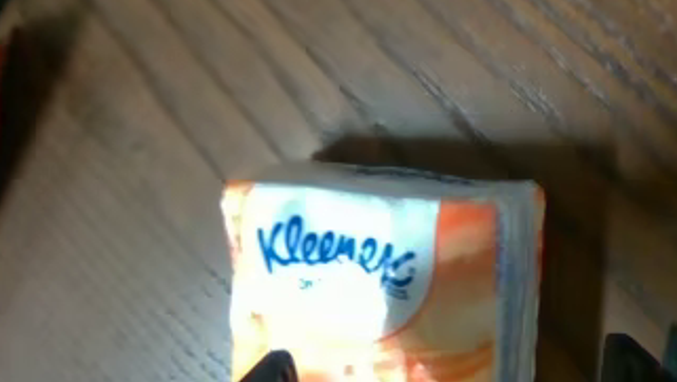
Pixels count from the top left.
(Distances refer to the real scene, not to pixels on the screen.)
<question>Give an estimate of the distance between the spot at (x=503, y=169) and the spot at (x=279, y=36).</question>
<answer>Approx. 5.5cm.</answer>
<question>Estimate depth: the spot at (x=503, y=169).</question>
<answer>Approx. 12.7cm.</answer>
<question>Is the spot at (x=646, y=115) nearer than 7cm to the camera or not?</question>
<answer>No.</answer>
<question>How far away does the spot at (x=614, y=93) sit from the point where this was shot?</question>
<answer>Approx. 11.5cm.</answer>
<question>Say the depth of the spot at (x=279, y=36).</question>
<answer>Approx. 14.5cm.</answer>
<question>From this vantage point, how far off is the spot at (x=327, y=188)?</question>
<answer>Approx. 11.2cm.</answer>
